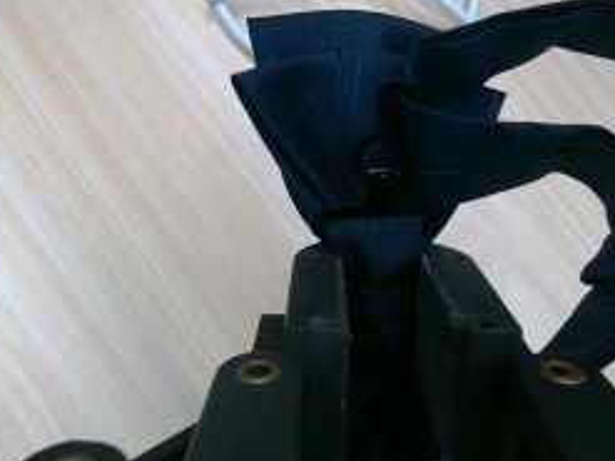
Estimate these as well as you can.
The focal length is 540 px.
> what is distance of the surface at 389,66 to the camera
Approximately 3.8 in
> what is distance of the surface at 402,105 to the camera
Approximately 3.7 in
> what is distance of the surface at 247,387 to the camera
Approximately 2.7 in
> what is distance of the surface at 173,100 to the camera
Approximately 9.1 in
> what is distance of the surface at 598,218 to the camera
Approximately 9.8 in
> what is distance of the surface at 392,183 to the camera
Approximately 3.9 in
